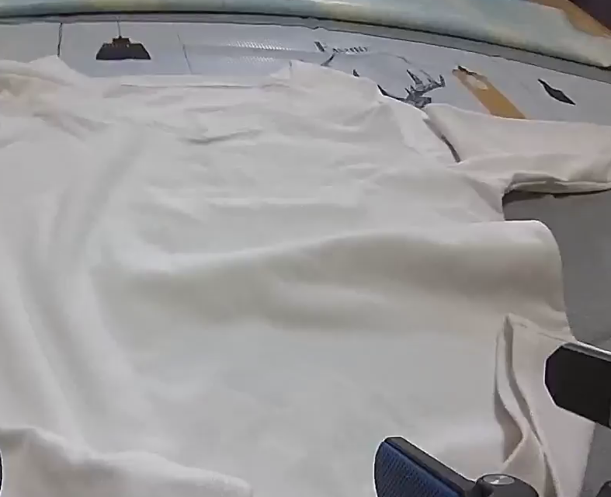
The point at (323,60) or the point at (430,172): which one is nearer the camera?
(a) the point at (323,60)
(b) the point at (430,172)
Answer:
b
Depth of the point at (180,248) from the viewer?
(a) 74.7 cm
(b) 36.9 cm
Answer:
b
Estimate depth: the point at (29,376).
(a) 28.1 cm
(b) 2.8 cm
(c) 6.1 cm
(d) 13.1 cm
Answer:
a
